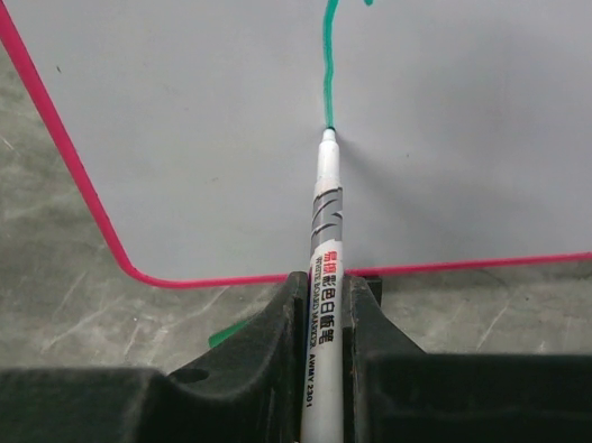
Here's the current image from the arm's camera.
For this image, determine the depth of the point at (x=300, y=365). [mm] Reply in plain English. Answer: Somewhere near 113 mm.
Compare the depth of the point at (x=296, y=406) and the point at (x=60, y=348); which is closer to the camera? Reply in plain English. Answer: The point at (x=296, y=406).
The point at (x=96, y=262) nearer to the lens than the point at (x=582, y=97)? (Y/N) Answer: N
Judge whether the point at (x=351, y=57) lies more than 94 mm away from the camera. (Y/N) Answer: Y
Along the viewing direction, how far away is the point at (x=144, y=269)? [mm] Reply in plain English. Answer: It's about 251 mm away.
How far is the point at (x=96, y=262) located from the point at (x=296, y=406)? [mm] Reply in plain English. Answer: It comes to 212 mm.
